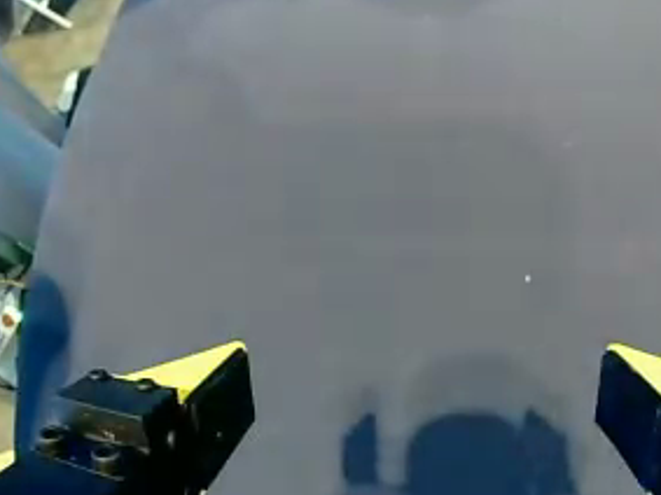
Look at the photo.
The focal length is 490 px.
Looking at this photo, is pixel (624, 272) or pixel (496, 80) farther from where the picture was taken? pixel (496, 80)
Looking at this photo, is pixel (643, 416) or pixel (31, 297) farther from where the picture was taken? pixel (31, 297)
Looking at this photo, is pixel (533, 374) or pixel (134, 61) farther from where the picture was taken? pixel (134, 61)
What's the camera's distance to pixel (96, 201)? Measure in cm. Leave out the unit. 38.0
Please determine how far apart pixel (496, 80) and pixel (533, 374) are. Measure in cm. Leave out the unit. 20.0
